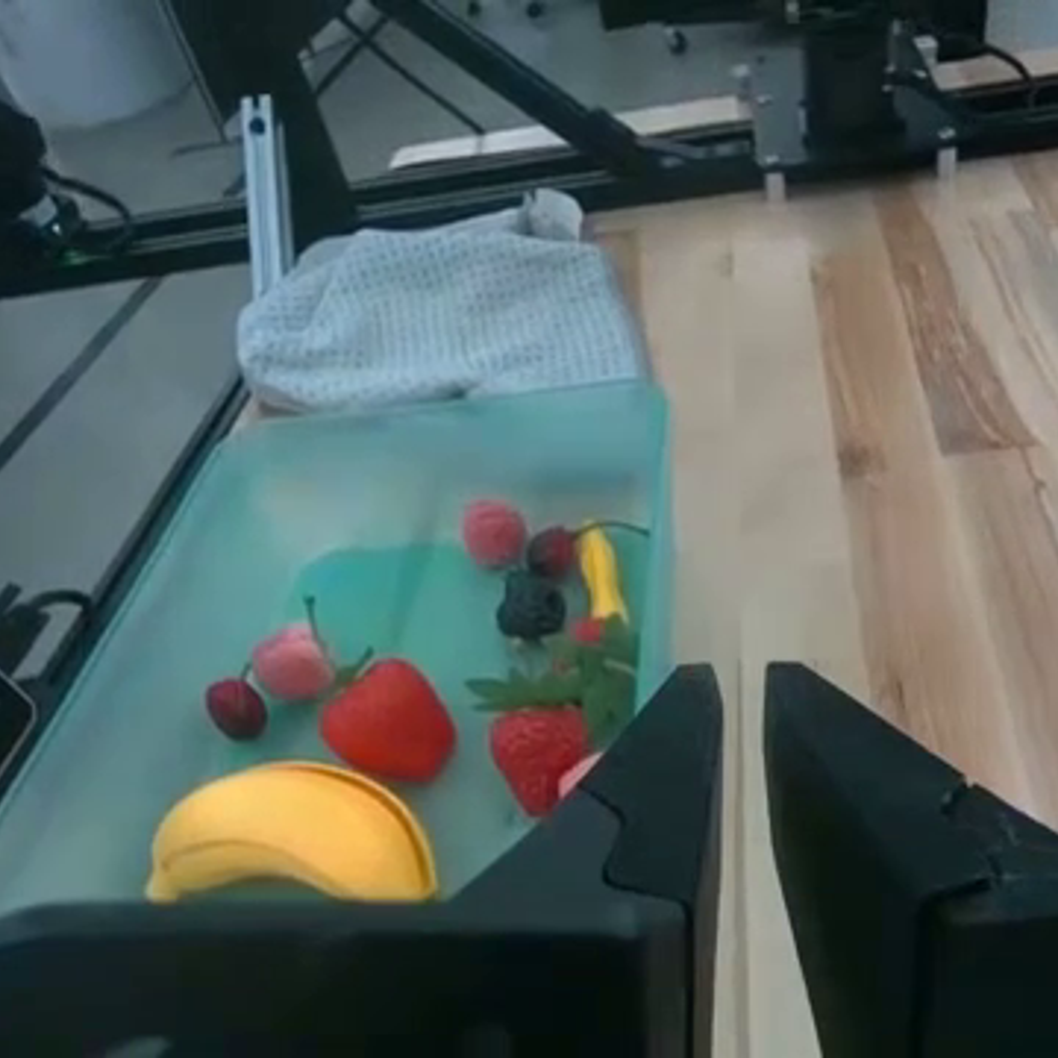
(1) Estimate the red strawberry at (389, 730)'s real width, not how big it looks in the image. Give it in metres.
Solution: about 0.042 metres
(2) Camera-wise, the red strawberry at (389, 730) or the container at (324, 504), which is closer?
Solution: the red strawberry
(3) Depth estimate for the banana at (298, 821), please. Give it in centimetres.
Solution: about 29.2 centimetres
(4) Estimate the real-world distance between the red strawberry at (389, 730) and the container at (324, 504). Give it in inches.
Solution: about 5.4 inches
